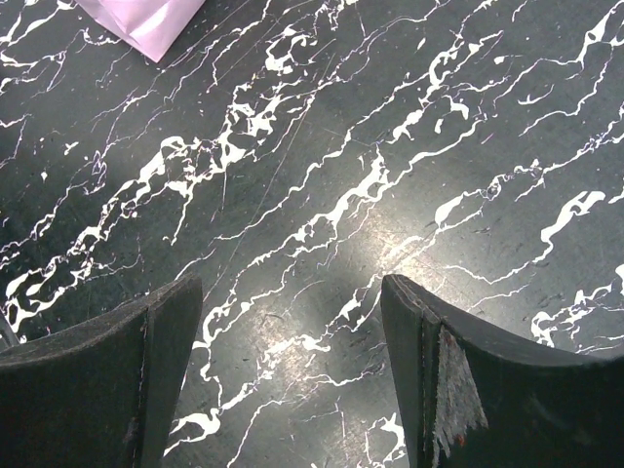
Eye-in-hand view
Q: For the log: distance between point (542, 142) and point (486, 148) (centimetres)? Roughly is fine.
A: 4 centimetres.
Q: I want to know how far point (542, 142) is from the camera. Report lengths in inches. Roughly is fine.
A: 11 inches.
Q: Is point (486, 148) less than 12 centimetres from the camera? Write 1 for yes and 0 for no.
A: 0
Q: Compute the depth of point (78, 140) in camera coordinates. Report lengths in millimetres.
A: 336 millimetres.
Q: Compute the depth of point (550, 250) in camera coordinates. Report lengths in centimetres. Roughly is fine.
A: 26 centimetres.
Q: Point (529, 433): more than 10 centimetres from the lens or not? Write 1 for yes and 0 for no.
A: 0
